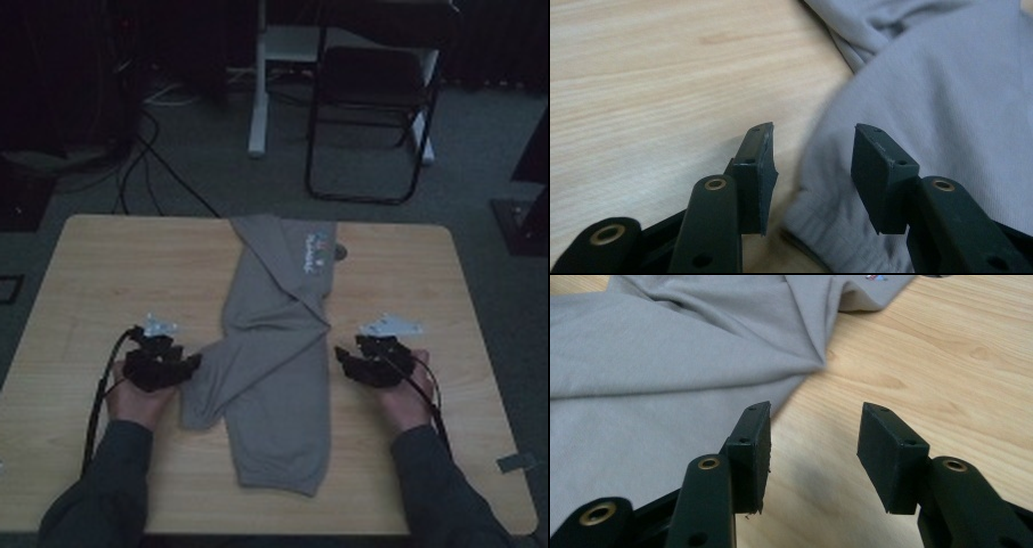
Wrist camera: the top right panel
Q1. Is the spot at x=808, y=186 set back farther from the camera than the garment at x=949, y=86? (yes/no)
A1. No

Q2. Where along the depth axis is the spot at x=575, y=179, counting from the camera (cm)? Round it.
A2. Approx. 10 cm

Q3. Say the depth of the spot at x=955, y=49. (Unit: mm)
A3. Approx. 149 mm

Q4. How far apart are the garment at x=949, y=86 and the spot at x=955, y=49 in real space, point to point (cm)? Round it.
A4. Approx. 4 cm

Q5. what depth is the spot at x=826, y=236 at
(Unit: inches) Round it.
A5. Approx. 4 in

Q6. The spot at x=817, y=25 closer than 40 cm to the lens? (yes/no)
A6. Yes

